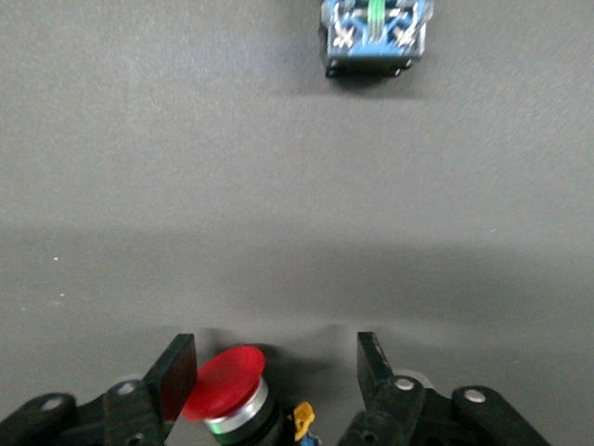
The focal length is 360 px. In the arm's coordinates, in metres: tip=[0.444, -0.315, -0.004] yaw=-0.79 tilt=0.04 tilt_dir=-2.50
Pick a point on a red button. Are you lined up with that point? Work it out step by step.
Red button: pixel (225, 383)
Where the gripper would land: (278, 357)
Error right in the picture ~ -0.019 m
Error up in the picture ~ 0.003 m
Picture right, in the arm's axes = (cos(yaw), sin(yaw)) = (cos(-0.79), sin(-0.79)) = (0.704, -0.710)
Picture up, in the arm's axes = (-sin(yaw), cos(yaw)) = (0.710, 0.704)
Move = error right * picture right + error up * picture up = -0.019 * (0.704, -0.710) + 0.003 * (0.710, 0.704) = (-0.011, 0.016) m
New position = tip + move = (0.444, -0.315) + (-0.011, 0.016) = (0.433, -0.299) m
Length of the move = sqrt((-0.011)**2 + 0.016**2) = 0.019 m
Lined up (within 0.02 m)? 0.019 < 0.02, so yes
